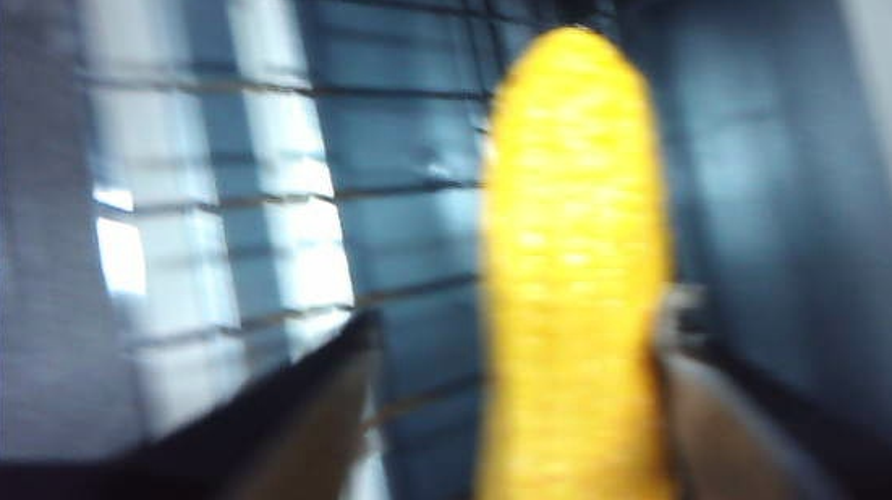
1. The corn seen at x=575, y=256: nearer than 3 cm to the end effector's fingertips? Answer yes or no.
Yes.
